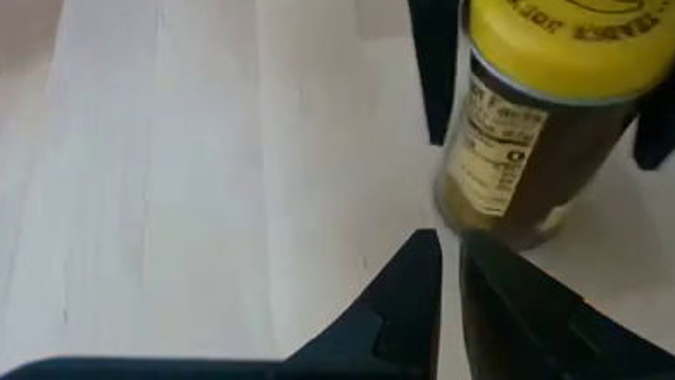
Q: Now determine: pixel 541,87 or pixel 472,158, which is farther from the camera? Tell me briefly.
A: Pixel 472,158 is the farther one.
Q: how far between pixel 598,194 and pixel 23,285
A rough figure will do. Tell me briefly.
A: Around 21 cm, point to point.
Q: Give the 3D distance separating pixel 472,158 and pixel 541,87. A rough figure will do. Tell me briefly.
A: The distance is about 4 cm.
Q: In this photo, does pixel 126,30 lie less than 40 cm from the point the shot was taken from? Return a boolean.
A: True
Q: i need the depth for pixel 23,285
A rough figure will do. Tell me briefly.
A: I'd estimate 21 cm.
